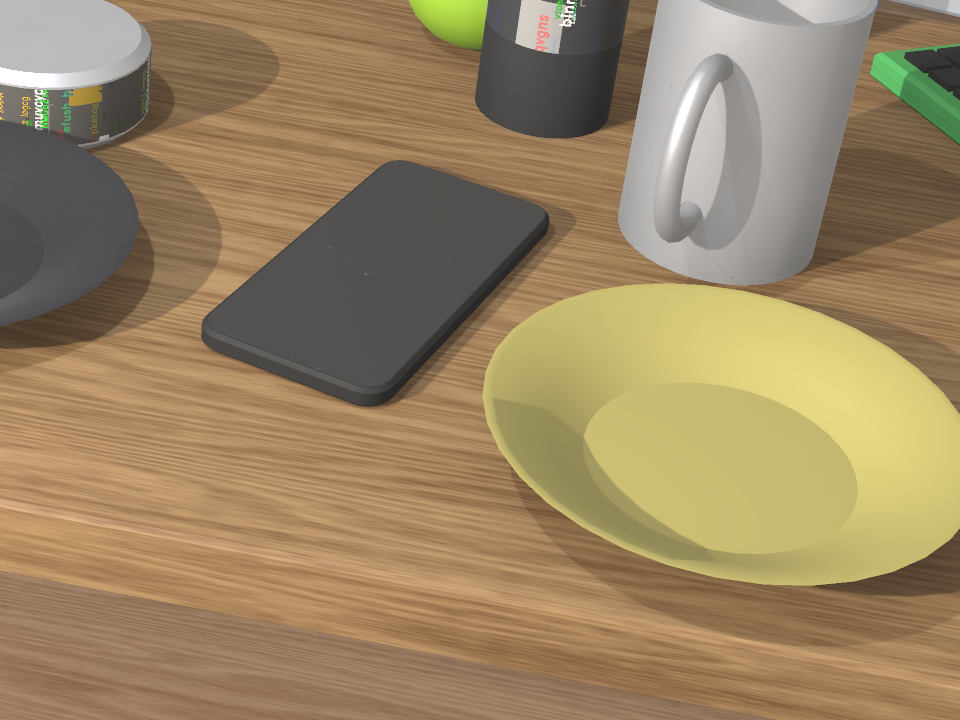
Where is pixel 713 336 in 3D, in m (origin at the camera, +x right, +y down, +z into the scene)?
(0.084, -0.009, 0.720)

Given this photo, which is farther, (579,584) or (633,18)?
(633,18)

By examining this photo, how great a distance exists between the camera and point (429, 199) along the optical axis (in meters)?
0.786

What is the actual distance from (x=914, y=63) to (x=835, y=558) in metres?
0.379

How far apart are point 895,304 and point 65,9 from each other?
359 mm

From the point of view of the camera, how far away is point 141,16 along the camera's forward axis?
0.907 m

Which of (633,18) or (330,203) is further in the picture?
(633,18)

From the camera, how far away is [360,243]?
75.2 centimetres

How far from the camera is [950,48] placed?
94.7cm

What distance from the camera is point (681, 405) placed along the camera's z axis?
698 millimetres

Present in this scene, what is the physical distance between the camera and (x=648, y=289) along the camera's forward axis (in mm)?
723

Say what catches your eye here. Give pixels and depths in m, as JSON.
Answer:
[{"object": "phone", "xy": [376, 282], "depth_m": 0.731}, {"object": "mug", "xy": [744, 133], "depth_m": 0.739}]

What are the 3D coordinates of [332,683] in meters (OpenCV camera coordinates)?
(-0.142, 0.312, 1.919)

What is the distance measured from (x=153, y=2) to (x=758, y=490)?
1.351ft

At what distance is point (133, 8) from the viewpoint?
2.994 feet

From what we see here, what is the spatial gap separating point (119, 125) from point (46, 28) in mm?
50

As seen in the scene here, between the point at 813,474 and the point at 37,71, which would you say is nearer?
the point at 813,474

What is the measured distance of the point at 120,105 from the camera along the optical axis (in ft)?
2.618
